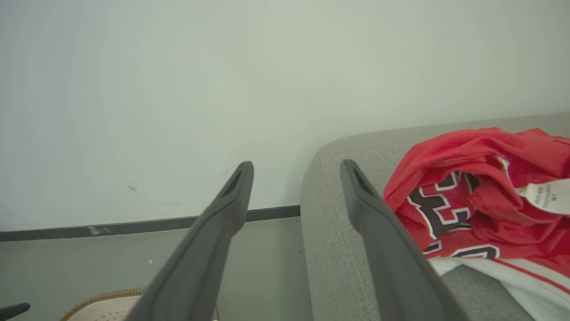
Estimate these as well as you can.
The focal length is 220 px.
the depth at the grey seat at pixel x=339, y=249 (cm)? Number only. 24.2
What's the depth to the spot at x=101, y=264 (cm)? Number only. 59.7
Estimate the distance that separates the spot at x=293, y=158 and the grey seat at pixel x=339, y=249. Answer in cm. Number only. 33.8
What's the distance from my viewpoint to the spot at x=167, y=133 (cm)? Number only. 50.4
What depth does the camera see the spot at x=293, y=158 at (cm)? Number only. 56.2
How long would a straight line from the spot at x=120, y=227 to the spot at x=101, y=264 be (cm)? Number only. 11.0
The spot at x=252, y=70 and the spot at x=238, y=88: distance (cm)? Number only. 4.7
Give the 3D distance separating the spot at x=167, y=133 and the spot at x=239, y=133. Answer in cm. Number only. 16.5
